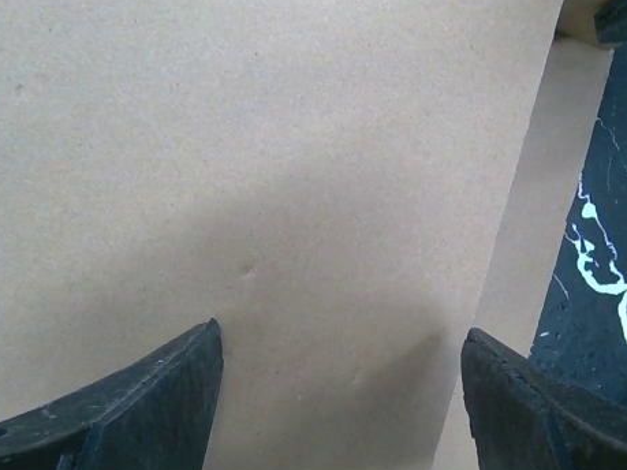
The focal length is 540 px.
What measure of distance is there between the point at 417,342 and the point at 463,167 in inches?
2.10

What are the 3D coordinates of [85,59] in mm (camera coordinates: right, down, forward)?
(-58, -45, 143)

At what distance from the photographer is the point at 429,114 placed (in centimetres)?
15.4

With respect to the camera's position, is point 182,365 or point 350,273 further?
point 350,273

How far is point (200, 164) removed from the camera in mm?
148

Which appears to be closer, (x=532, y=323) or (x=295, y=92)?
(x=295, y=92)

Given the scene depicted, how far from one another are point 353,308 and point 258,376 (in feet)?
0.11

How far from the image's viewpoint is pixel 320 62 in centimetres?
15.0

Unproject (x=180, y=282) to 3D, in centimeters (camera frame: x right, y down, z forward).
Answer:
(-3.6, 1.3, 14.9)

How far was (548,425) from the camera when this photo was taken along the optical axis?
0.263 feet

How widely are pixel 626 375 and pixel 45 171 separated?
0.813ft

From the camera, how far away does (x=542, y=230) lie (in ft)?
0.74

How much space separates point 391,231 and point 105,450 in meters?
0.10

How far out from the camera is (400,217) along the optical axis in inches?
6.08

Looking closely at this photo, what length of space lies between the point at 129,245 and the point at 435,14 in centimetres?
10.6

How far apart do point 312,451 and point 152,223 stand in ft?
0.27

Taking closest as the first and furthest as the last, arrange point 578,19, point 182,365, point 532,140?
point 182,365 → point 578,19 → point 532,140

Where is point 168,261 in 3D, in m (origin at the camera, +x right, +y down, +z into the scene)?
(-0.039, 0.007, 0.149)

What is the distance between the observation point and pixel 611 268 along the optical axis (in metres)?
0.23

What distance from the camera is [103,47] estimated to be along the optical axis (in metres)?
0.14

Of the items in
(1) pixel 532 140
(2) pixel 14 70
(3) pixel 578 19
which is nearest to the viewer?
(2) pixel 14 70

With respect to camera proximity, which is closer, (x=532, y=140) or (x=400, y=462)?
(x=400, y=462)

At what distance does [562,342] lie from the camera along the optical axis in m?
0.23
